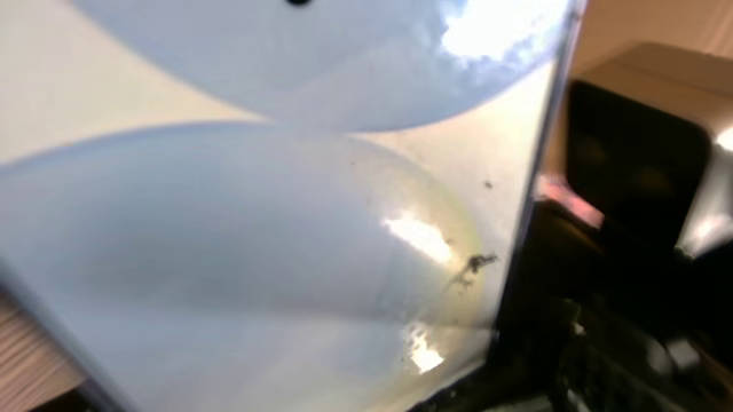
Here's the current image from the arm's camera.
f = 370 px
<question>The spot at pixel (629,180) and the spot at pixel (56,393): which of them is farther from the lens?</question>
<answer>the spot at pixel (56,393)</answer>
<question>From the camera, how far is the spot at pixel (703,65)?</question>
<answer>0.091 m</answer>
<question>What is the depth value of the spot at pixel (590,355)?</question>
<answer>0.105 m</answer>
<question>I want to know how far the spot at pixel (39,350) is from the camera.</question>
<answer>0.117 m</answer>
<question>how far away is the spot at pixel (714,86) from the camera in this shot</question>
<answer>0.084 m</answer>
